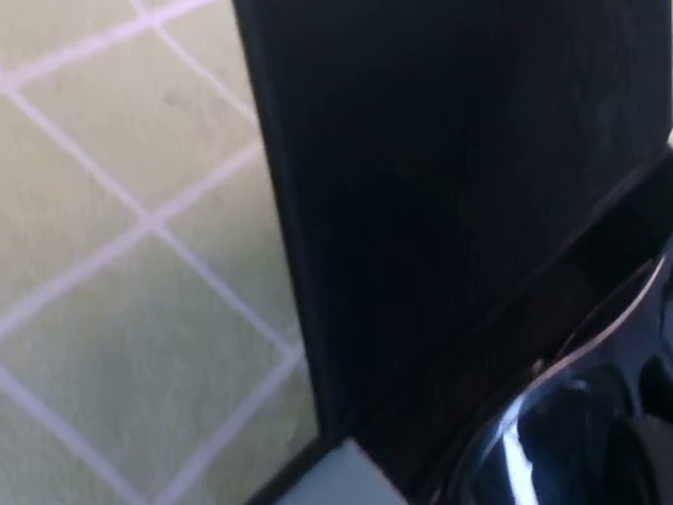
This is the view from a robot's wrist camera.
| distance from camera to the lid at (463, 157) (cm) | 14.8 |
| 3D distance between the spot at pixel (128, 124) and the lid at (463, 157) (cm) | 8.0 |
| camera range to the spot at pixel (128, 124) (cm) | 19.0 |
| the spot at pixel (161, 337) depth (cm) | 16.2 |
| shallower of the spot at pixel (321, 489) and the spot at pixel (232, 156) | spot at pixel (321, 489) |
